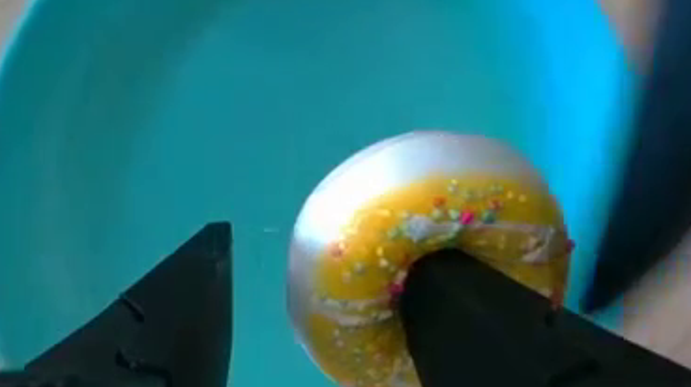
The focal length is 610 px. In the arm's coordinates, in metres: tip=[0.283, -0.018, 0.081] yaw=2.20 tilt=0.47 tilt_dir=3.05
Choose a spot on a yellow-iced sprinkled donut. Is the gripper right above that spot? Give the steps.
Yellow-iced sprinkled donut: pixel (366, 255)
Spot straight below the gripper: (325, 252)
Gap right in the image ≈ -0.002 m
Gap up in the image ≈ 0.004 m
Image right, in the arm's axes = (cos(yaw), sin(yaw)) = (cos(2.20), sin(2.20)) = (-0.589, 0.808)
Image up, in the arm's axes = (-sin(yaw), cos(yaw)) = (-0.808, -0.589)
Move = gap right × image right + gap up × image up = -0.002 × (-0.589, 0.808) + 0.004 × (-0.808, -0.589) = (-0.002, -0.004) m
Target = tip + move = (0.283, -0.018) + (-0.002, -0.004) = (0.281, -0.022) m
Length of the move = √((-0.002)² + (-0.004)²) = 0.004 m
Lined up (within 0.02 m)? 0.004 < 0.02, so yes
